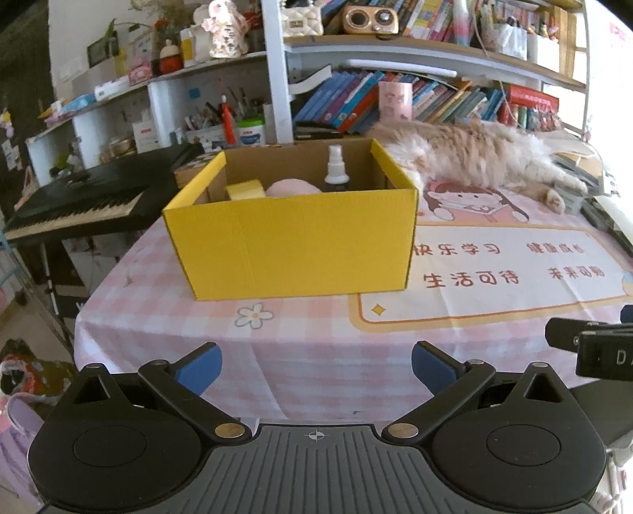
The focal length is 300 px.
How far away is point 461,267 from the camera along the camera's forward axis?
334 millimetres

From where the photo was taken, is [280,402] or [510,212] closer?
[280,402]

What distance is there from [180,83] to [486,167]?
969 millimetres

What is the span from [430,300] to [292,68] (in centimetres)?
86.6

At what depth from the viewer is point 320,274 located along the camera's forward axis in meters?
0.29

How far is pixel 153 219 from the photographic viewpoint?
540 millimetres

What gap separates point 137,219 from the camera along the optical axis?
0.53 meters

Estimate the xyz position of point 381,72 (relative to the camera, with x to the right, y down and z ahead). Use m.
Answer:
(0.168, -0.531, 0.642)

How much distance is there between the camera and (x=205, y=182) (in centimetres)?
33.5

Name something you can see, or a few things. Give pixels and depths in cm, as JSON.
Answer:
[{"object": "yellow roll", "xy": [245, 190], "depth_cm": 34.0}, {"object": "fluffy cat", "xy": [471, 152], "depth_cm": 50.8}, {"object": "yellow cardboard box", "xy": [291, 243], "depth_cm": 26.8}, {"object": "keyboard piano", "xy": [79, 198], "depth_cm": 64.2}, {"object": "white-capped spray bottle", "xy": [336, 168], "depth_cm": 36.7}]

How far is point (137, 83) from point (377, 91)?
0.72m

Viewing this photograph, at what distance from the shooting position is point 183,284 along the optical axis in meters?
0.34

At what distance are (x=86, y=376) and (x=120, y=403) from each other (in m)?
0.02

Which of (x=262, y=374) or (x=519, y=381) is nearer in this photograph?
(x=519, y=381)

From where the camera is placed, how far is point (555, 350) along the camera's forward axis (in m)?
0.25

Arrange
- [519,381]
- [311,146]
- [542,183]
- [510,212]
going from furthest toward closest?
[542,183], [510,212], [311,146], [519,381]

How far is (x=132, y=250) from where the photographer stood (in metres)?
0.42

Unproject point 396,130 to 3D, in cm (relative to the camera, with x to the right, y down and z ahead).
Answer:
(15.8, -28.9, 53.8)
